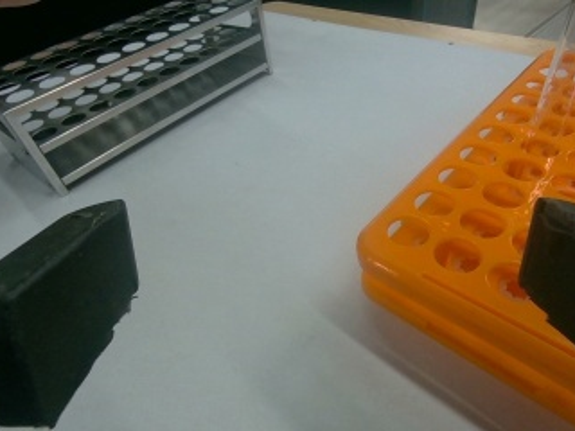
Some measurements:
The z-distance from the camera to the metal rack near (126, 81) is 13.1 inches.
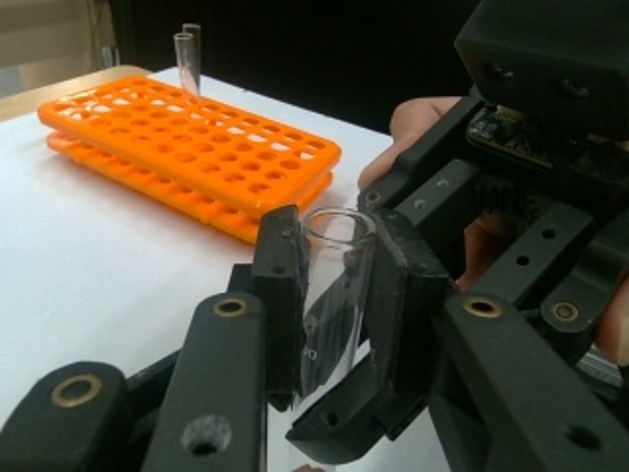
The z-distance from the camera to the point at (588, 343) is 3.9 inches.
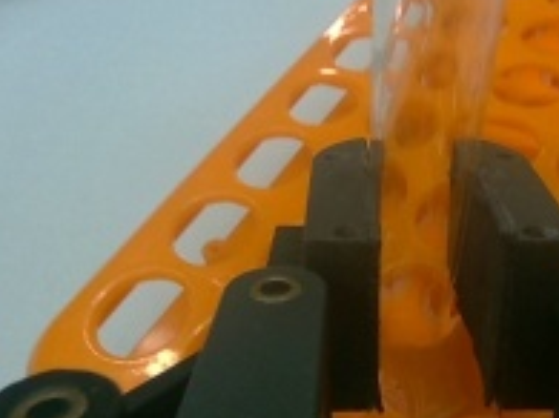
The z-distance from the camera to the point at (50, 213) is 8.7 inches.
